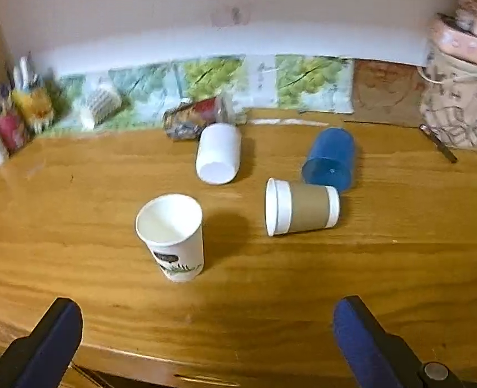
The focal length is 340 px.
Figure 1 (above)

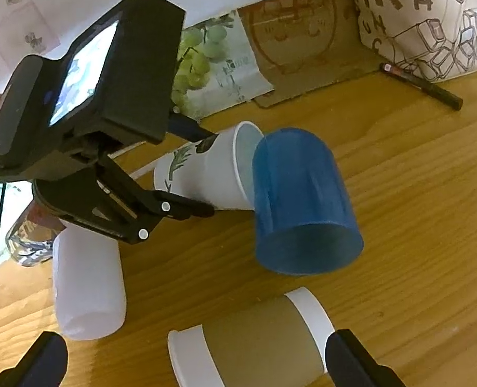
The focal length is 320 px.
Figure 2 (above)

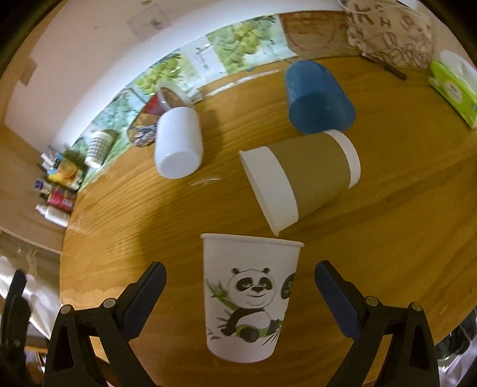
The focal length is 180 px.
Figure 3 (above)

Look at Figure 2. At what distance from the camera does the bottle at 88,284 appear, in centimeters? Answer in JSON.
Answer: {"value_cm": 22.0}
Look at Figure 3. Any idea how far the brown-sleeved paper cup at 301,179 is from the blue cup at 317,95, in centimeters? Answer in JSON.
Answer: {"value_cm": 9.5}
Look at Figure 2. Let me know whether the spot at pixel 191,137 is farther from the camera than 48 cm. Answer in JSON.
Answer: {"value": false}
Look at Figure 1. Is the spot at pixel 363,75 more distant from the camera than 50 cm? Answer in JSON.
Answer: {"value": true}
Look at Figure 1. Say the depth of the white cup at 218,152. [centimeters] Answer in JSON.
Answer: {"value_cm": 50.4}
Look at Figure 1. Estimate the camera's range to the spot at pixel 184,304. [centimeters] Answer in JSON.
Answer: {"value_cm": 38.0}
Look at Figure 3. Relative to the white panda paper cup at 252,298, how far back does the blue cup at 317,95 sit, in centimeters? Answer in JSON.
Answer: {"value_cm": 4.8}
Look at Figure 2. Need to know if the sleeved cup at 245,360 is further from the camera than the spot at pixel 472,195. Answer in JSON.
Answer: {"value": false}
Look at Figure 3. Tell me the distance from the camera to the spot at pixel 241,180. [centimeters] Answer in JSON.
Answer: {"value_cm": 20.2}
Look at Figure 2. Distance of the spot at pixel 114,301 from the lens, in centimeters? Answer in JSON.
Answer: {"value_cm": 22.2}
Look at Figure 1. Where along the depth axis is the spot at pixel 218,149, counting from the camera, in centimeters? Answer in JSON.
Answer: {"value_cm": 50.8}
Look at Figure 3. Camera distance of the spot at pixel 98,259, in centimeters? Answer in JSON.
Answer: {"value_cm": 25.9}
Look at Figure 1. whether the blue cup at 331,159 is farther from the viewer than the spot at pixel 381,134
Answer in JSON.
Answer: {"value": false}
